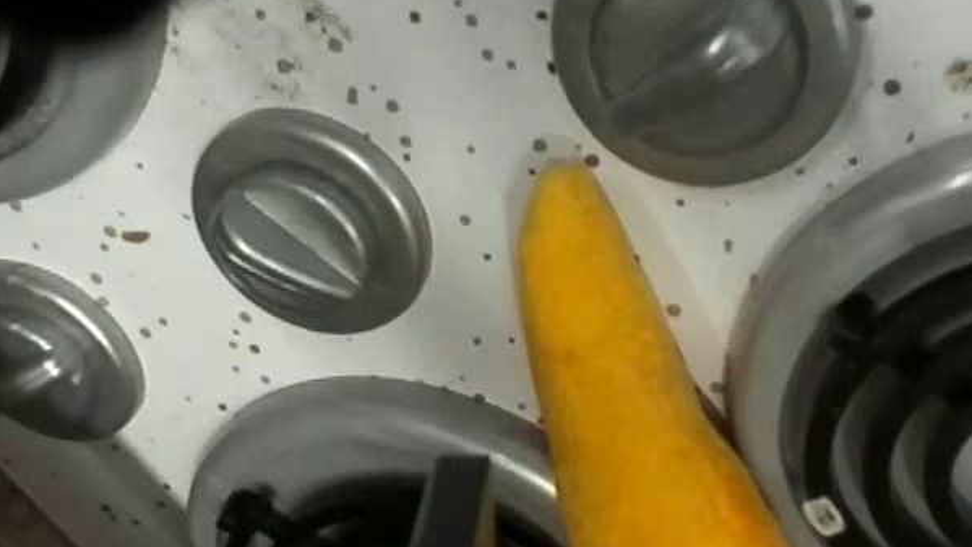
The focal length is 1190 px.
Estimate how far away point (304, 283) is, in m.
0.255
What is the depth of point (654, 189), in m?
0.233
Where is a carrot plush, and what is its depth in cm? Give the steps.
Position in the image: (645, 453)
Endpoints: (551, 455), (695, 383)
Apparent span = √((695 − 551)² + (455 − 383)²) = 161 px
Physical span ≈ 3.3 cm
Distance = focal length × physical span / apparent span = 1190 × 3.3 / 161 = 24.4 cm
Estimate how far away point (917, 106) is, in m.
0.210
